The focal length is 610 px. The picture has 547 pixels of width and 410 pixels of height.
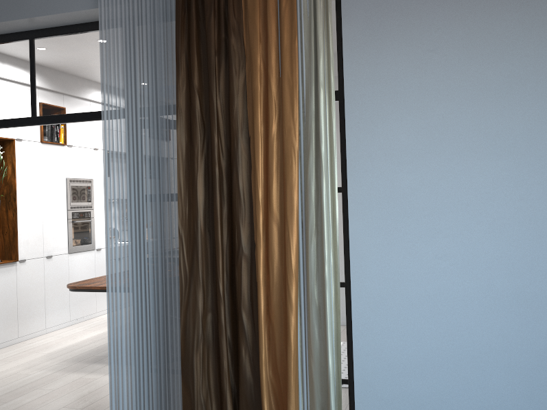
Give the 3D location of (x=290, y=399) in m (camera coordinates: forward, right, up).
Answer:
(2.98, 0.08, -0.95)

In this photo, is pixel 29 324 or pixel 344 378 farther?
pixel 29 324

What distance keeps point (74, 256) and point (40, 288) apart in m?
0.77

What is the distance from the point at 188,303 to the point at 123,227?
24.8 inches

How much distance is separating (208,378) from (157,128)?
1360 millimetres

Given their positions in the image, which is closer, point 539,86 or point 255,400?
point 539,86

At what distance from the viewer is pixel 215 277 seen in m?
3.15

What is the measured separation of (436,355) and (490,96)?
49.6 inches

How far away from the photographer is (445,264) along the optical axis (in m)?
2.92

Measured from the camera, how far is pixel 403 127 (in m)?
2.97

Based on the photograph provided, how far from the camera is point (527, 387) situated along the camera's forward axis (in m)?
2.82

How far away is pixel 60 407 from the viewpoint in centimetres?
480

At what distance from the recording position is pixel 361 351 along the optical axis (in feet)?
10.0

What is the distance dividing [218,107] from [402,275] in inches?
49.9

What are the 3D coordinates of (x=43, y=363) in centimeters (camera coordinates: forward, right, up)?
(616, -231, -160)

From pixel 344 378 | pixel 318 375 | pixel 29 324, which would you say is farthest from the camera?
pixel 29 324

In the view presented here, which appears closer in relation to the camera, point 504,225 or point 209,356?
point 504,225

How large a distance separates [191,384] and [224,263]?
625mm

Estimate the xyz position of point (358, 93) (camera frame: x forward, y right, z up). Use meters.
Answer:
(3.03, 0.43, 0.56)

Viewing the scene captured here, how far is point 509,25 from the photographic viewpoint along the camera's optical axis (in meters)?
2.81

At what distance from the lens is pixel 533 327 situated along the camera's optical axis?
2.81 meters

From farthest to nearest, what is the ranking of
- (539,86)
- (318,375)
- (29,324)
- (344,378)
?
1. (29,324)
2. (344,378)
3. (318,375)
4. (539,86)

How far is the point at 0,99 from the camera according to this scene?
13.0ft
